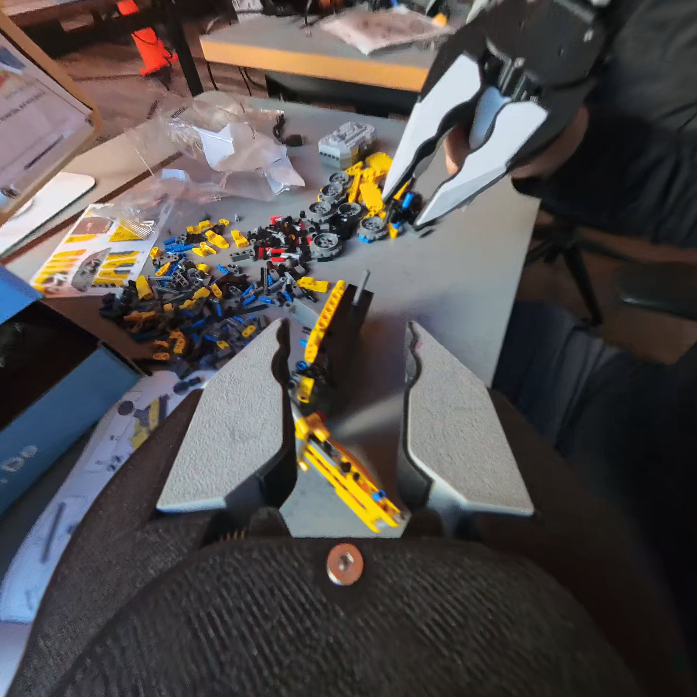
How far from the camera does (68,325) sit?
0.895 ft

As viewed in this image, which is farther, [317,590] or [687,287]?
[687,287]

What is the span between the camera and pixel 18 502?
23.0cm

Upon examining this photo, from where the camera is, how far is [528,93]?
198 millimetres

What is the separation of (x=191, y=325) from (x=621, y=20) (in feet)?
3.723

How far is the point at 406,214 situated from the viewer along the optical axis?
0.674ft

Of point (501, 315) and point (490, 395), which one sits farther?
point (501, 315)

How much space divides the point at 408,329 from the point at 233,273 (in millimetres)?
300

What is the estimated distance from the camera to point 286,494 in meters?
0.076

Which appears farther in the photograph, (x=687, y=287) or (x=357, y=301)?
(x=687, y=287)

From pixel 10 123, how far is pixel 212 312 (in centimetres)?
35.1

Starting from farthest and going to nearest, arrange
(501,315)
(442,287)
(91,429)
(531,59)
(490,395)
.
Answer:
(442,287) → (501,315) → (91,429) → (531,59) → (490,395)

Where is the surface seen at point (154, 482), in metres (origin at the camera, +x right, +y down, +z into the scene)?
(-0.042, 0.029, 0.066)

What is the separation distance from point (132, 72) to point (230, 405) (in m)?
4.281

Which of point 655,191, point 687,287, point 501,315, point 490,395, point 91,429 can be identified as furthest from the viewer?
point 655,191

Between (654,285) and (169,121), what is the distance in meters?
0.660

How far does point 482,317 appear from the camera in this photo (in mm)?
318

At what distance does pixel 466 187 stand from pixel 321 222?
0.251m

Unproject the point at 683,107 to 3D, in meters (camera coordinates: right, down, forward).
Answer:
(0.713, -0.514, 0.653)

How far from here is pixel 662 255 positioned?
4.319 feet

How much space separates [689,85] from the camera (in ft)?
2.107

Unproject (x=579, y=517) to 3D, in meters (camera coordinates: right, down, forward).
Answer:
(0.045, 0.033, 0.060)

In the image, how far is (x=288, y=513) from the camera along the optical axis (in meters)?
0.221
